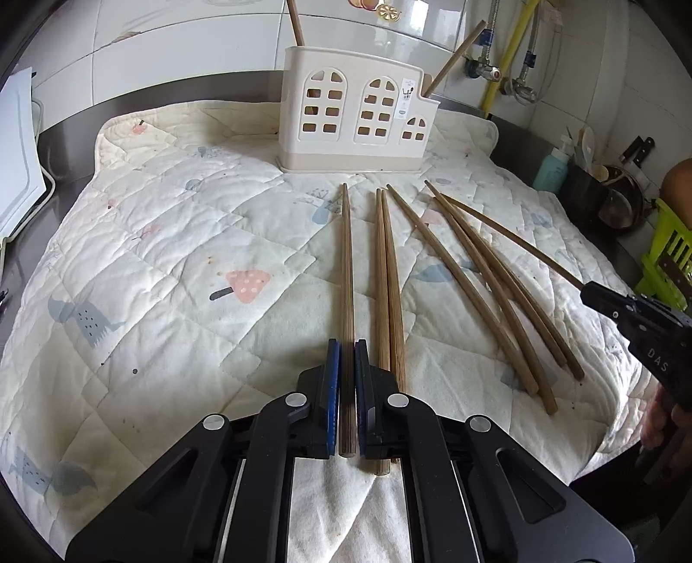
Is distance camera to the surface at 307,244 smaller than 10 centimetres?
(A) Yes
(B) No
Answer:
B
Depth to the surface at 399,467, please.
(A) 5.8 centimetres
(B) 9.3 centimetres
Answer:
B
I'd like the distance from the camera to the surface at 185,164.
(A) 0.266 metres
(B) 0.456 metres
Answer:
A
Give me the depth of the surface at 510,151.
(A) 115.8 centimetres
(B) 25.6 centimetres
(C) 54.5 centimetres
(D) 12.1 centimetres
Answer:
C
